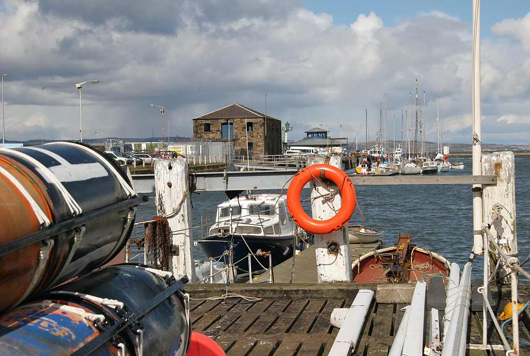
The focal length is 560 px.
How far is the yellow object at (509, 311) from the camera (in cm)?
579.7
